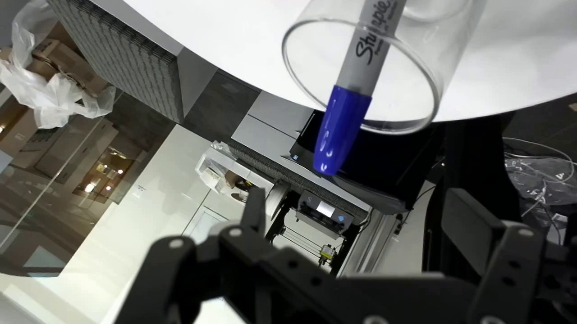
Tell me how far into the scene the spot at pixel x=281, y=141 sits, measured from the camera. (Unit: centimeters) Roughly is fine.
167 centimeters

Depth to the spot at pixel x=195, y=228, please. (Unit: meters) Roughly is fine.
3.77 meters

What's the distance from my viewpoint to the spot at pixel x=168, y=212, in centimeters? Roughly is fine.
387 centimeters

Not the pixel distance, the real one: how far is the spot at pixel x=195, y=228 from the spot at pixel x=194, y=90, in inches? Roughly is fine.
99 inches

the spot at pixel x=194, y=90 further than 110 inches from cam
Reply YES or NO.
NO

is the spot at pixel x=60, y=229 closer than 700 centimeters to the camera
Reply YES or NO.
YES

